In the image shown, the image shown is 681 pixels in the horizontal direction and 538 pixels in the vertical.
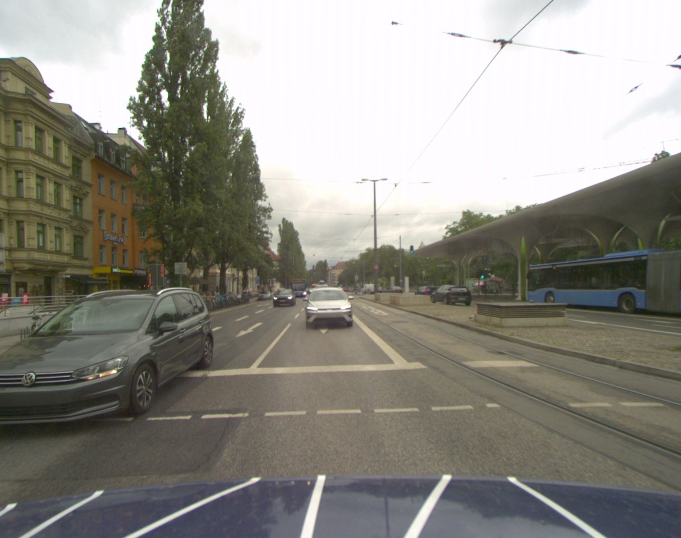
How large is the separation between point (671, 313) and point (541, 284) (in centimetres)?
899

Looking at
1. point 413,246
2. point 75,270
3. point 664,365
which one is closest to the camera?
point 664,365

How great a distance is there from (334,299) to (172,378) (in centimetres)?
1107

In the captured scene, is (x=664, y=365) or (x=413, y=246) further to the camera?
(x=413, y=246)

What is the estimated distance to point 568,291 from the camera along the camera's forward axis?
2272cm

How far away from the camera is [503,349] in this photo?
9475mm

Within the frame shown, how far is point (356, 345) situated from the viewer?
10507mm

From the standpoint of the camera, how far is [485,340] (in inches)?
430

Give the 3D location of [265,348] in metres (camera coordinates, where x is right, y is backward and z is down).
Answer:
(-2.14, -10.28, 2.26)

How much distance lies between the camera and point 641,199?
22.0 m

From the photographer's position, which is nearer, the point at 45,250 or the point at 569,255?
the point at 45,250

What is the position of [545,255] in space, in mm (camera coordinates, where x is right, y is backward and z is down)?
(22290, -42084, -1289)

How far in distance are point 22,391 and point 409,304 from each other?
22521 millimetres

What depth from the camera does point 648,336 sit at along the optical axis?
11294 millimetres

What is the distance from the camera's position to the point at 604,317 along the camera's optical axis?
17.7 metres

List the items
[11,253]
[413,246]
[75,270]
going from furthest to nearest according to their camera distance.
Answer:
[413,246] > [75,270] > [11,253]

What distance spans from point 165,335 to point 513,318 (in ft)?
39.3

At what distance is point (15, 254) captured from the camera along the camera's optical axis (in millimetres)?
23324

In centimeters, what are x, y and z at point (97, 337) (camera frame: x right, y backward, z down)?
(-404, -589, 114)

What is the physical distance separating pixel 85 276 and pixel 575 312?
36.3m

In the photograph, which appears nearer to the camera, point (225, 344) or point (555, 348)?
point (555, 348)

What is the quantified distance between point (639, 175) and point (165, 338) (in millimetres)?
20740

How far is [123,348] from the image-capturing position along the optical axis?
4.57 metres
